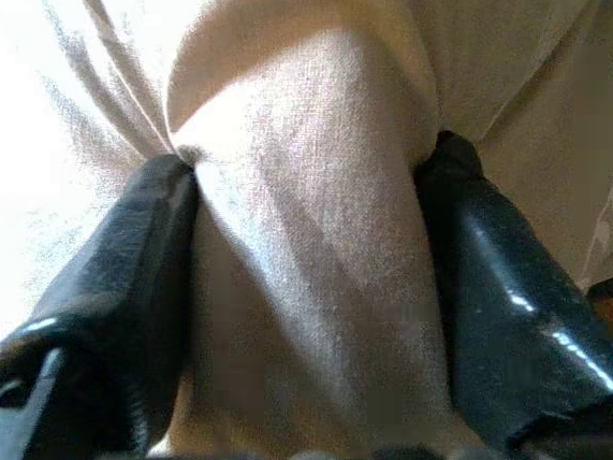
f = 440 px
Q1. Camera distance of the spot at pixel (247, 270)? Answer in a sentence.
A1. The distance between the lens and the spot at pixel (247, 270) is 66 millimeters.

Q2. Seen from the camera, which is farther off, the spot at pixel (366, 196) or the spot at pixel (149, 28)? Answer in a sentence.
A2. Of the two, the spot at pixel (366, 196) and the spot at pixel (149, 28), the farther is the spot at pixel (149, 28).

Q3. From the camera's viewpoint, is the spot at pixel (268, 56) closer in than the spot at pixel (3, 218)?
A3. yes

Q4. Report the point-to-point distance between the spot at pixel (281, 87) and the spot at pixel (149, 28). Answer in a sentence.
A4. The real-world distance between the spot at pixel (281, 87) and the spot at pixel (149, 28) is approximately 36 millimeters.

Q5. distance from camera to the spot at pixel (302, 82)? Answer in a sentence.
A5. The spot at pixel (302, 82) has a depth from the camera of 65 millimeters.

